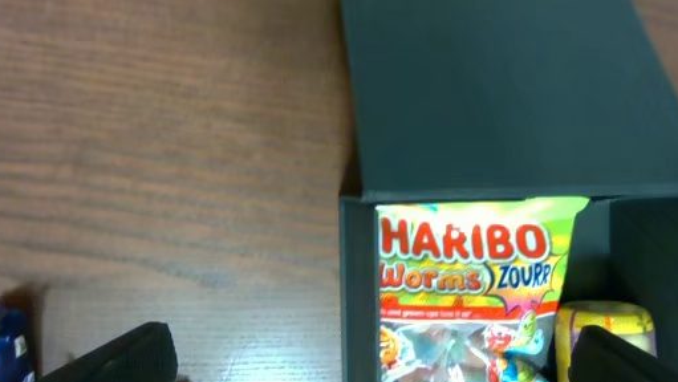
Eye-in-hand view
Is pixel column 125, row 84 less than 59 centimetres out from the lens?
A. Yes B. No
A
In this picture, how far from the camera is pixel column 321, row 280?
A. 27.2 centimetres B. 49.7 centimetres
A
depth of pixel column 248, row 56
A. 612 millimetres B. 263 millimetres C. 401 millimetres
B
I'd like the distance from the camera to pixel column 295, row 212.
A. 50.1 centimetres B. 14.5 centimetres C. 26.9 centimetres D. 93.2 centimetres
C
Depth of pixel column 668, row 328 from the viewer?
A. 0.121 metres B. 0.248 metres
B
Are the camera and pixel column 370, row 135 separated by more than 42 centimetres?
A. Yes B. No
B
